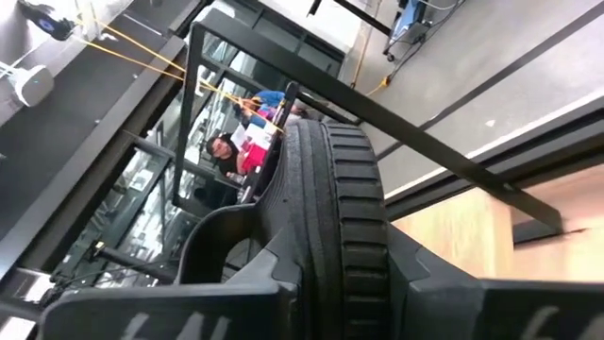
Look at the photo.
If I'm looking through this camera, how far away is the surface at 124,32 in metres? 3.78
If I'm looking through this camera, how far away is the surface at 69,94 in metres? 3.28
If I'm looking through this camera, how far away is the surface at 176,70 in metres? 3.95
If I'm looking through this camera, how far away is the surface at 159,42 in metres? 3.96
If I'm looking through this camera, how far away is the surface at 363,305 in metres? 0.07
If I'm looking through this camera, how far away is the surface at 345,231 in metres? 0.08
